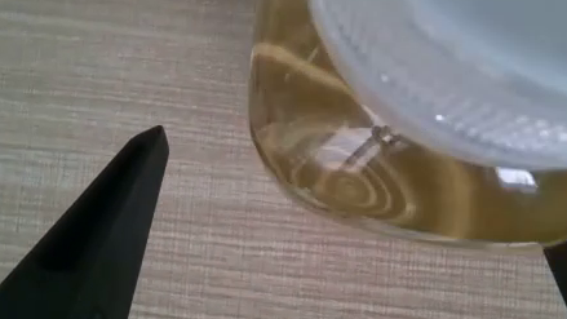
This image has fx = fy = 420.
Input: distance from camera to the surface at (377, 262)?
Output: 7.2 in
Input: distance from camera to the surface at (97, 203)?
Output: 3.6 in
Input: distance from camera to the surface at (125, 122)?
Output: 8.1 in
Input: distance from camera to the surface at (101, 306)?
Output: 3.2 in
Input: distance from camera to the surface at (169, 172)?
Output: 7.8 in
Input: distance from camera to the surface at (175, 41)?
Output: 8.1 in
